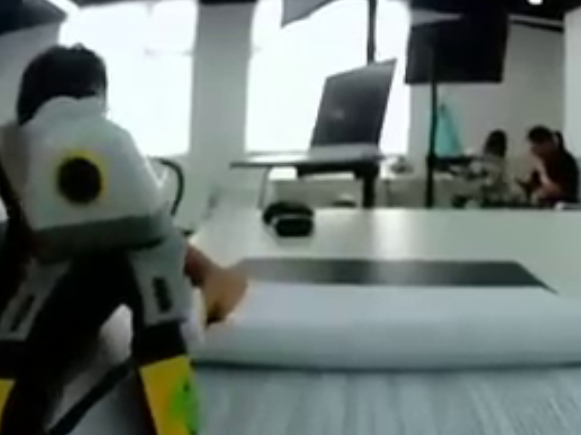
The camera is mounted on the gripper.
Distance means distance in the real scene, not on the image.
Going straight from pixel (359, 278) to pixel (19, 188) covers 34.7 cm.
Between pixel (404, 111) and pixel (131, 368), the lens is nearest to pixel (131, 368).
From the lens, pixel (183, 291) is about 23.4 cm away.
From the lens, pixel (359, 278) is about 48.3 cm away.
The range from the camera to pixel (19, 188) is 22.1 cm.
